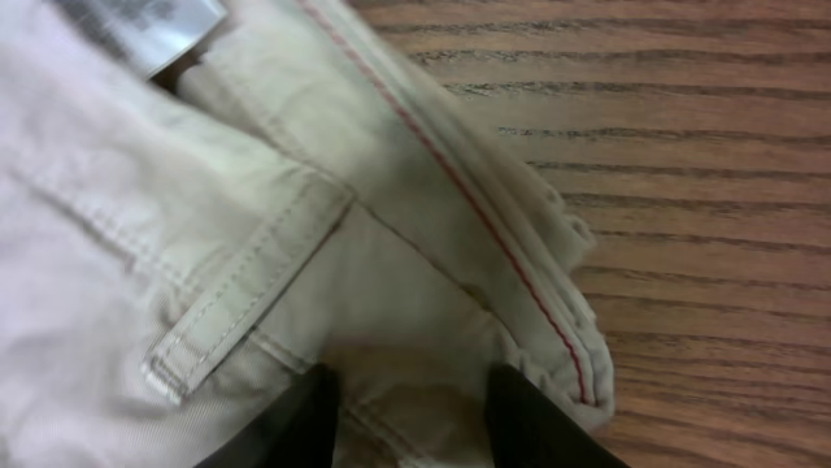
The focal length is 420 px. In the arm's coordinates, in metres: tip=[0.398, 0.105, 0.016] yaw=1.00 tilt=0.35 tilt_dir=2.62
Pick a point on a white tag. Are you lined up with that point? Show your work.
White tag: pixel (146, 30)
Going straight down, the gripper lands at: (412, 359)
Gap right in the image ≈ -0.072 m
Gap up in the image ≈ 0.087 m
Image right, in the arm's axes = (cos(yaw), sin(yaw)) = (cos(1.00), sin(1.00)) = (0.540, 0.841)
Image up, in the arm's axes = (-sin(yaw), cos(yaw)) = (-0.841, 0.540)
Move = gap right × image right + gap up × image up = -0.072 × (0.540, 0.841) + 0.087 × (-0.841, 0.540) = (-0.112, -0.014) m
New position = tip + move = (0.398, 0.105) + (-0.112, -0.014) = (0.286, 0.091) m
Distance to move = √((-0.112)² + (-0.014)²) = 0.113 m
Lined up (within 0.02 m)? 0.113 ≥ 0.02, so no
